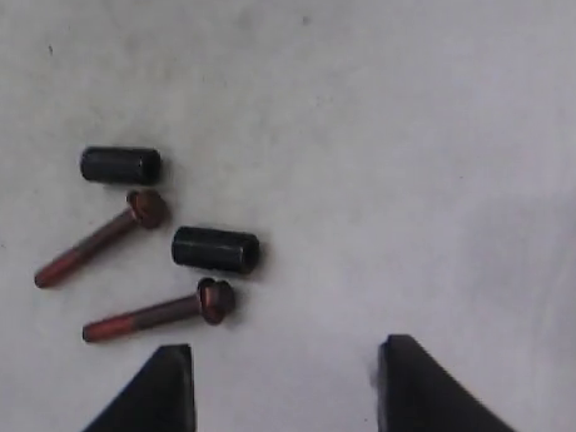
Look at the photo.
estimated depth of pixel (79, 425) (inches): 10.9
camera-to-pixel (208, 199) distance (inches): 10.9
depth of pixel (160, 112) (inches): 11.4
